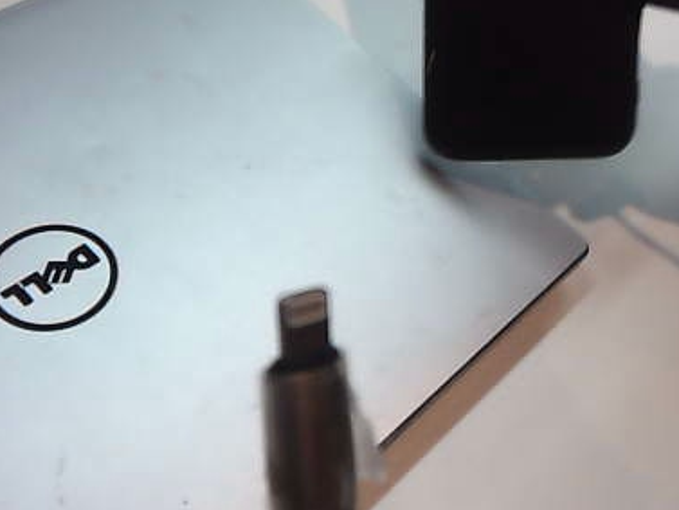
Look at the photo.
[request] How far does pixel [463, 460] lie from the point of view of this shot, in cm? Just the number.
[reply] 27.8
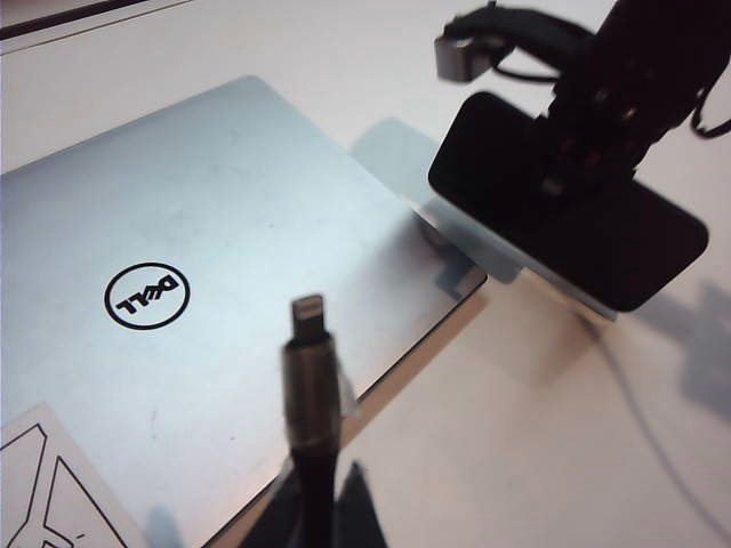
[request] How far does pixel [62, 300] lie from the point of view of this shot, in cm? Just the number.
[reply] 25.7
